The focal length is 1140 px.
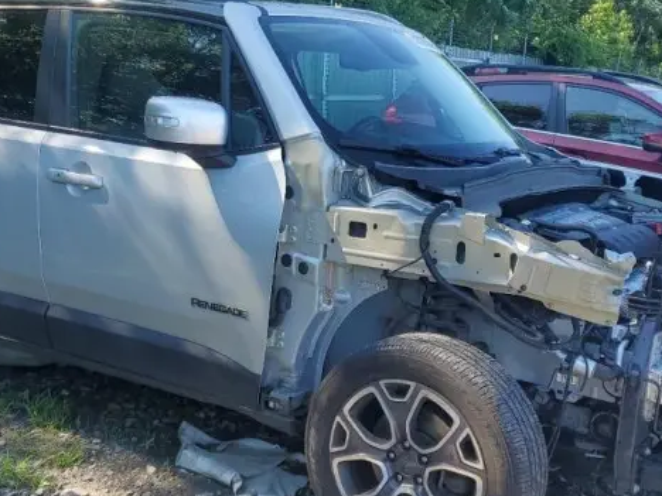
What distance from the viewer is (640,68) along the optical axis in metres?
37.2

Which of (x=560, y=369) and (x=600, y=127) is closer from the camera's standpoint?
(x=560, y=369)

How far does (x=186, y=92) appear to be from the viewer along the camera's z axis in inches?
177

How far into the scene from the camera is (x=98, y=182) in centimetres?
453

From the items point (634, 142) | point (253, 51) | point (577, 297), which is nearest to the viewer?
point (577, 297)

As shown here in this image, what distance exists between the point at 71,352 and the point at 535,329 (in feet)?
6.50

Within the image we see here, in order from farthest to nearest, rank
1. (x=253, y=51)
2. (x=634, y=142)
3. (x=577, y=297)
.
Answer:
(x=634, y=142), (x=253, y=51), (x=577, y=297)

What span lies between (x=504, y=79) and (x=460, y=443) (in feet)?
20.8

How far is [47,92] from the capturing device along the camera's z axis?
478 cm

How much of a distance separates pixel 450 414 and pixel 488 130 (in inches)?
66.8

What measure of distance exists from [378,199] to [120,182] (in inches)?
42.4

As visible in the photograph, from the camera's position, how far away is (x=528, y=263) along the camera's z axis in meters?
3.74

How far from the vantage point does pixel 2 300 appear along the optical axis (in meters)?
4.88

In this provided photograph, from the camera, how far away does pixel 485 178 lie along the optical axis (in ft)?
14.4

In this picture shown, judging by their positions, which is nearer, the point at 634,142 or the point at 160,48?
the point at 160,48

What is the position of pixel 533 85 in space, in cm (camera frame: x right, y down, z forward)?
(169, -136, 959)

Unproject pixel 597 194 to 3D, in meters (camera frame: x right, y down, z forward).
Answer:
(1.13, -0.23, 4.88)

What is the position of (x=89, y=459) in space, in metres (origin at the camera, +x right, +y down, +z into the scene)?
(-1.02, 0.90, 4.77)

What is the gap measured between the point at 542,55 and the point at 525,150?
25.1 meters

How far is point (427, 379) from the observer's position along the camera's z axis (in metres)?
3.77

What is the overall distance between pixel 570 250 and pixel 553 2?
30.4 meters

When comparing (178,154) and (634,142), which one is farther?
(634,142)

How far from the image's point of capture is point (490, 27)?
2612 cm
